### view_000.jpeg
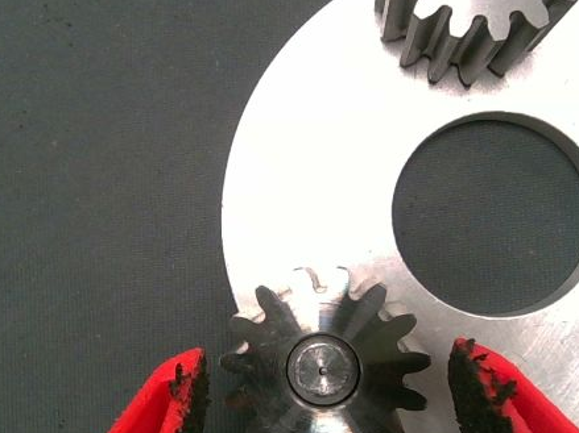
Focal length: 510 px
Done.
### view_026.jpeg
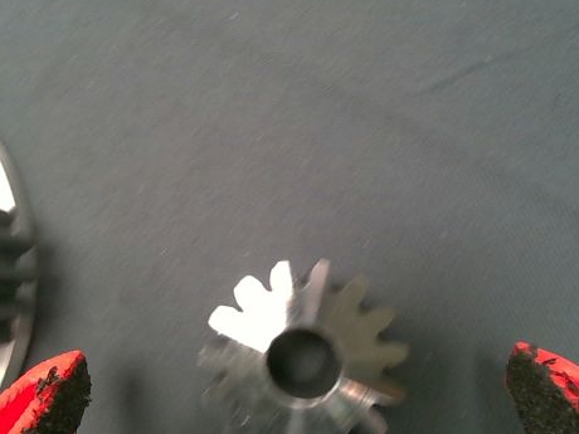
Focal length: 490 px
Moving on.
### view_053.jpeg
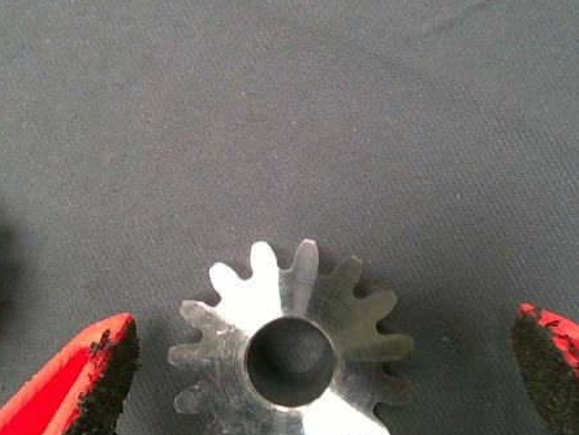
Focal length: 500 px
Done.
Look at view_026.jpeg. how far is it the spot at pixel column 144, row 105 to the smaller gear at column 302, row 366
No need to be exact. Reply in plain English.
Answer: Roughly 78 millimetres.
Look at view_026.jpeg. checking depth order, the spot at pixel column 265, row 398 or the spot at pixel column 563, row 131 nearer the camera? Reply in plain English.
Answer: The spot at pixel column 265, row 398 is nearer the lens.
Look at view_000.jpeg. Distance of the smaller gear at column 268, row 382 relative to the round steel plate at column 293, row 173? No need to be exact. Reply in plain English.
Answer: My estimate is 57 millimetres.
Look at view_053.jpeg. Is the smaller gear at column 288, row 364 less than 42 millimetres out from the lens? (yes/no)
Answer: No.
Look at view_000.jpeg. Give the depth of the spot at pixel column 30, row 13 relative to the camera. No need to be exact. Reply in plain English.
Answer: Estimated at 151 millimetres.
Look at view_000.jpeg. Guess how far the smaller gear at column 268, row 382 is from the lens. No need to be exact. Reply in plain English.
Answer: That's 95 millimetres.
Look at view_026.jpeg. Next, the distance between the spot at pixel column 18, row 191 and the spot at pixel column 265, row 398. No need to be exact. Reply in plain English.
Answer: It comes to 80 millimetres.
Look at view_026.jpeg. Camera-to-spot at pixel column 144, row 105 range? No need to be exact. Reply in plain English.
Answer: The spot at pixel column 144, row 105 sits about 127 millimetres away.
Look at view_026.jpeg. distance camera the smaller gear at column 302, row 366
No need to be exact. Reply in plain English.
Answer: It's roughly 113 millimetres from the lens.
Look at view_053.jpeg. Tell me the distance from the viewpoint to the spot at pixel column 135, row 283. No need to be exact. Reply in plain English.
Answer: Roughly 111 millimetres from the viewpoint.
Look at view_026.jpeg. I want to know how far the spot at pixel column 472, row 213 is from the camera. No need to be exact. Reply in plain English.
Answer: The camera is 126 millimetres from the spot at pixel column 472, row 213.
